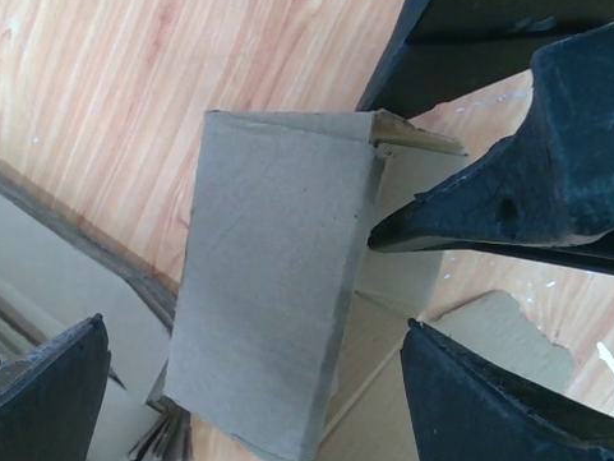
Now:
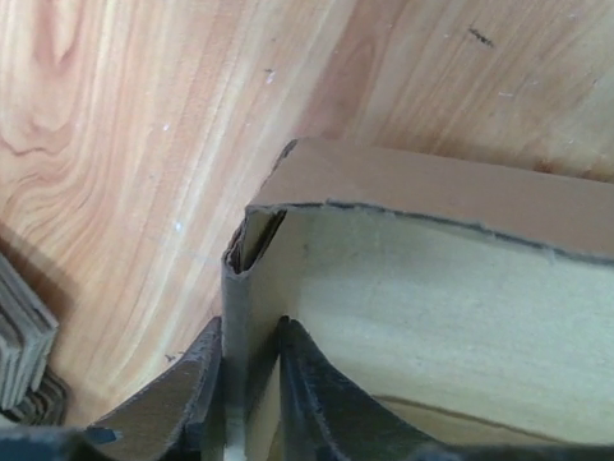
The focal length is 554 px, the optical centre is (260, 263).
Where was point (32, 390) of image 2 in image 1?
hidden
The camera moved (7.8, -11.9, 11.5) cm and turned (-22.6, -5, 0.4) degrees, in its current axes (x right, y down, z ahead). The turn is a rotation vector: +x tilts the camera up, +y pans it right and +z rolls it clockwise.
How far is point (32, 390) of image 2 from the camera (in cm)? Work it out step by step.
Same point in image 1: hidden, so can't triangulate
Depth ≈ 25.2 cm
